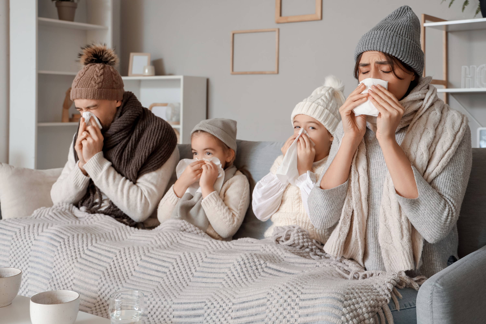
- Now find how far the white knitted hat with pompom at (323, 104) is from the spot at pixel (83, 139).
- 0.97 m
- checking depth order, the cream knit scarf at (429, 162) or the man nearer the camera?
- The cream knit scarf
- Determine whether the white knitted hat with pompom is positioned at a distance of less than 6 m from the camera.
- Yes
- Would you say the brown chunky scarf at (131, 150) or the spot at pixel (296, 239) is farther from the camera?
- The brown chunky scarf at (131, 150)
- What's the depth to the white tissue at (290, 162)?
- 2.47 m
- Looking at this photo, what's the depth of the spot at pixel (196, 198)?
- 2.67 m
